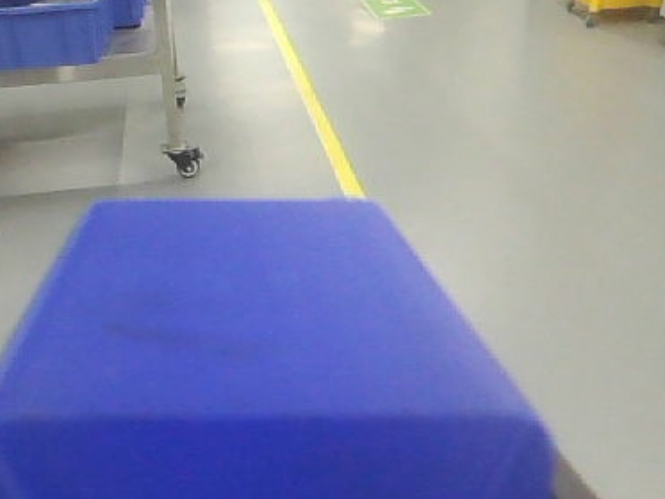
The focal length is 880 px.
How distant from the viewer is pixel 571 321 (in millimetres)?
1983

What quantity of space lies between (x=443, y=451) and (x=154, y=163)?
8.977 ft

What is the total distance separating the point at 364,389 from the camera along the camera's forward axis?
2.94 inches

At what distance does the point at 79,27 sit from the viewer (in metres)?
2.41

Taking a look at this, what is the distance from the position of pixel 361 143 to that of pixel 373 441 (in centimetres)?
280.3

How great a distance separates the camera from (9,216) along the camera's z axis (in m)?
2.43

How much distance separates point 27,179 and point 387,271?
2719 mm

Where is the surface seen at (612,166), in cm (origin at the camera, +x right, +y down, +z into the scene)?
(79.0, -23.6, 265.6)

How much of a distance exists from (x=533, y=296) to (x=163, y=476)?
2.06m

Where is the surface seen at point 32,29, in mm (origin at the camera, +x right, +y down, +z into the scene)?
(-831, -615, 2392)

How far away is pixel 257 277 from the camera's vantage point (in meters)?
0.10

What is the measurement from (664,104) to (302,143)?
119.7cm

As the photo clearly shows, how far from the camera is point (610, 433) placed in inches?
64.89

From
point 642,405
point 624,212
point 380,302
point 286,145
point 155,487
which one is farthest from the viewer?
point 286,145

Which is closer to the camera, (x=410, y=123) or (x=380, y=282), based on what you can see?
(x=380, y=282)

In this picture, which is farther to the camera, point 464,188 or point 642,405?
point 464,188

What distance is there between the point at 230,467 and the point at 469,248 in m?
2.23

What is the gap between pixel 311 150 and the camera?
280.0 cm

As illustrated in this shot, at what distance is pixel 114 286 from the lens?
91 millimetres

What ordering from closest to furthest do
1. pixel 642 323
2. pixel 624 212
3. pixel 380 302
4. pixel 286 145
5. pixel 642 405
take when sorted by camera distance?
pixel 380 302 < pixel 642 405 < pixel 642 323 < pixel 624 212 < pixel 286 145

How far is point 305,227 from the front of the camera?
11.0 cm

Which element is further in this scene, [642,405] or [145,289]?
[642,405]

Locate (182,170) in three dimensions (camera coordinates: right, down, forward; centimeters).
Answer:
(-45.6, -24.4, 266.5)
